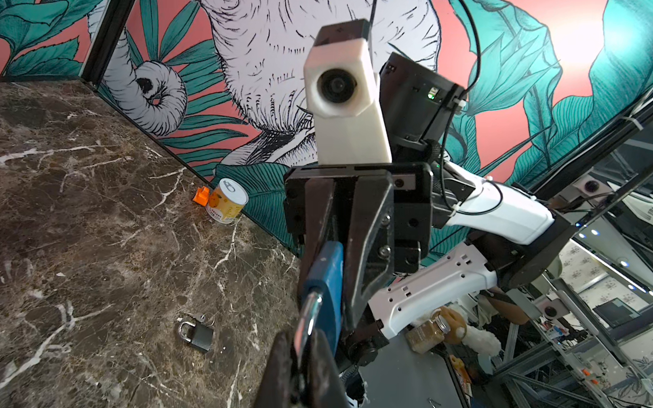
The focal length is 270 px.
What's farther from the viewpoint: the surface at (575,141) or the can at (226,201)?
surface at (575,141)
Who is nearer to the camera, the surface at (213,266) or the surface at (89,351)?
surface at (89,351)
If I'm looking through this camera, how far away is the surface at (285,278) (centimetres)? Number only.
62.8
depth check: the surface at (247,16) vs the surface at (17,200), which is farther
surface at (247,16)
what depth is the surface at (331,58) at
Report lengths in centimetres. Number only.
14.1
